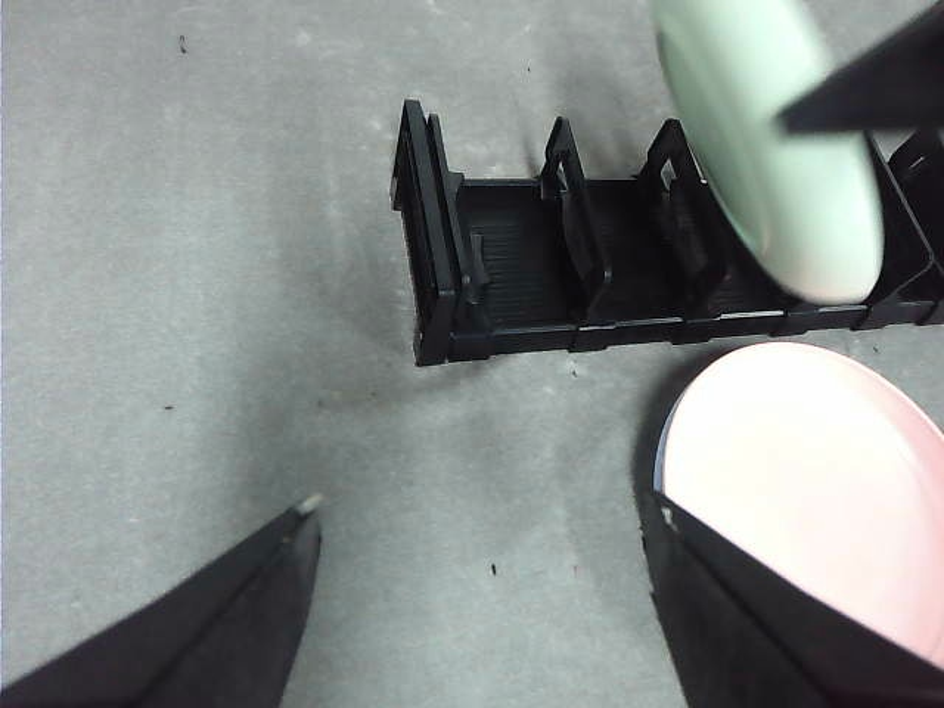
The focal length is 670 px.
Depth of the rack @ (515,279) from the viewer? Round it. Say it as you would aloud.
forty-one centimetres
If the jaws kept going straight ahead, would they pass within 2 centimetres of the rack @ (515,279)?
no
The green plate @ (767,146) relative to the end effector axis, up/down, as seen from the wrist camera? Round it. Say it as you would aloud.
up: six centimetres
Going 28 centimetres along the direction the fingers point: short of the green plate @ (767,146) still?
no
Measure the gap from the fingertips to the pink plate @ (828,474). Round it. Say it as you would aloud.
thirty-four centimetres
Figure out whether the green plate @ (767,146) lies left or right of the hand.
right
